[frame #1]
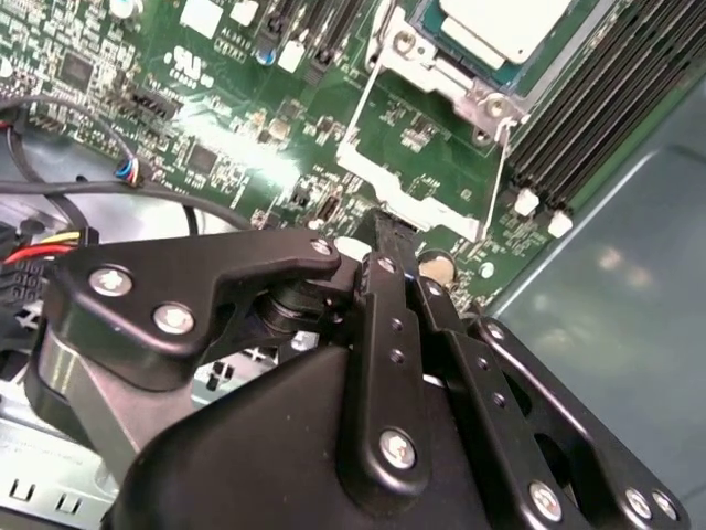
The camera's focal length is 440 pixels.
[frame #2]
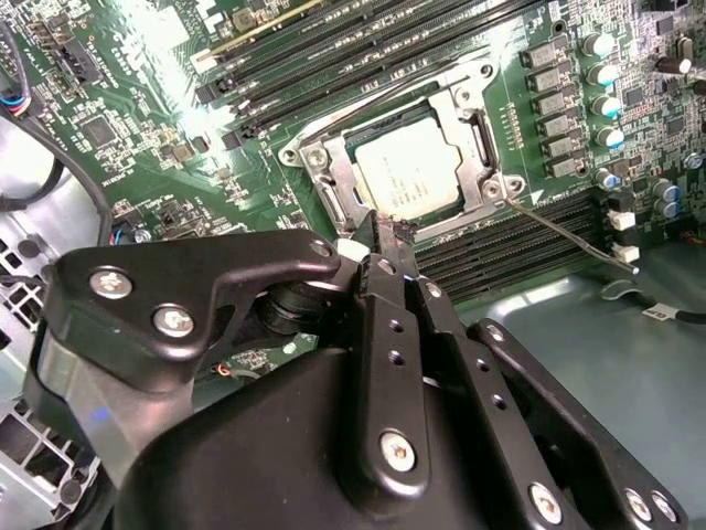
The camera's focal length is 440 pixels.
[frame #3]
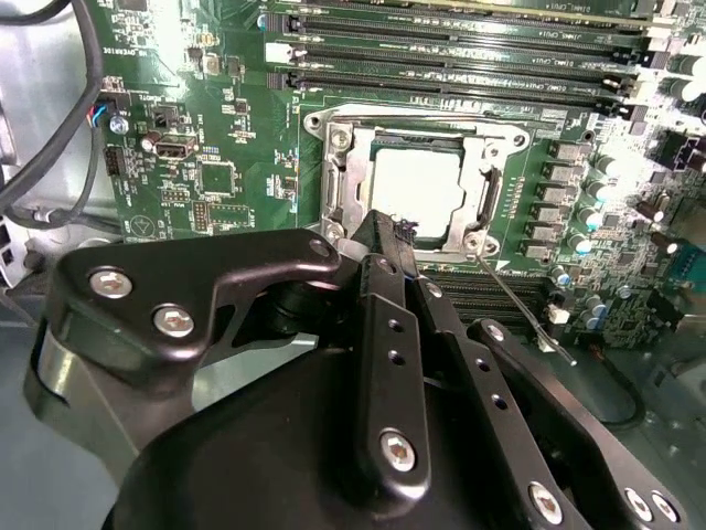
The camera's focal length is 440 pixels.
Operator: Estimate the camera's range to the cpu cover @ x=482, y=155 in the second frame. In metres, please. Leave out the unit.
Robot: 0.199
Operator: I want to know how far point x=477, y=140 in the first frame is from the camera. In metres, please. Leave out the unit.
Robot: 0.191
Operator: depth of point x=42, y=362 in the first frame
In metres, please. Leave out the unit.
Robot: 0.072
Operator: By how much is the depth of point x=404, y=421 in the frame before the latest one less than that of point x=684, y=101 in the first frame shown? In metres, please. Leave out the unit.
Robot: 0.113
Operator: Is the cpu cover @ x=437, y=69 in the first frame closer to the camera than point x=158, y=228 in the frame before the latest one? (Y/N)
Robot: Y.
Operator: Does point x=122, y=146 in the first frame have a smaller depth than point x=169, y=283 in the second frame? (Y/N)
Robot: N.
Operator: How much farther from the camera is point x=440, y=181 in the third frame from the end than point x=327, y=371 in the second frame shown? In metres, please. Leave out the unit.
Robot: 0.119
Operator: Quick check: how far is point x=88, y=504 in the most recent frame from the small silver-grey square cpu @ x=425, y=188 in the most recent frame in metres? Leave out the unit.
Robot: 0.186
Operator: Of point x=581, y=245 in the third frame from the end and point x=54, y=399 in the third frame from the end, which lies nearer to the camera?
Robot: point x=54, y=399 in the third frame from the end
